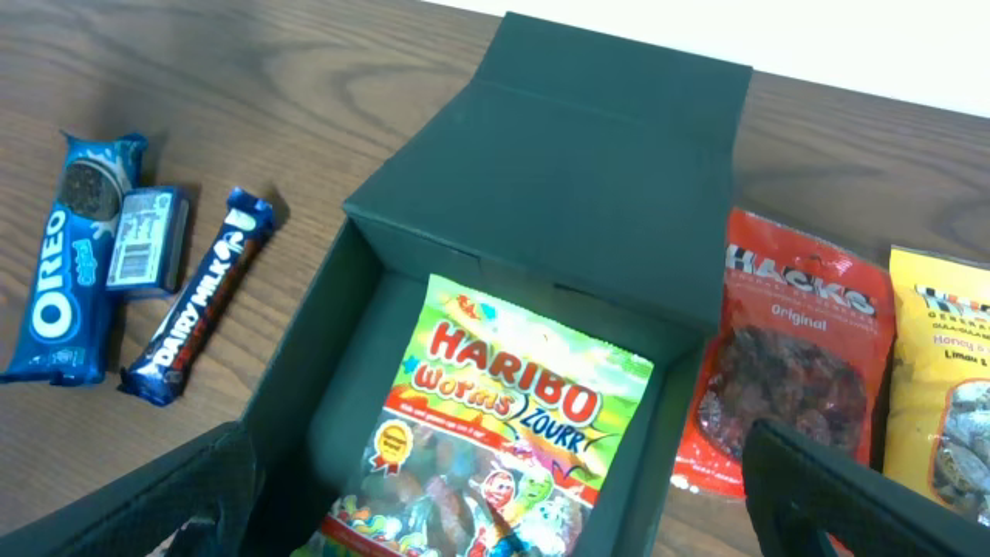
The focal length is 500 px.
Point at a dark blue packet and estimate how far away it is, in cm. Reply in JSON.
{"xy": [59, 353], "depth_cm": 31.1}
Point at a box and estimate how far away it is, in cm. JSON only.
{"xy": [551, 195], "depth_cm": 29.6}
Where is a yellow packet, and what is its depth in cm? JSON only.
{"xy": [936, 457], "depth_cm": 25.3}
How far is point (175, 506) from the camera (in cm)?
7.6
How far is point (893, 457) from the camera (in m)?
0.261
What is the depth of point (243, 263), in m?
0.352
